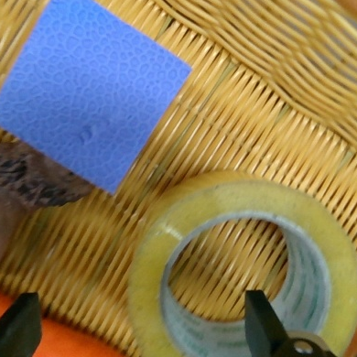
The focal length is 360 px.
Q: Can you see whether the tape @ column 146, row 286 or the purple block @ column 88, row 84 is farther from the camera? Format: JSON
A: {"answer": "tape"}
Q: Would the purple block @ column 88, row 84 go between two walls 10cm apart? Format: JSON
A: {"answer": true}
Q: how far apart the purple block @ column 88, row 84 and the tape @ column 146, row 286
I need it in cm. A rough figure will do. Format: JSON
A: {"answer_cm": 9}
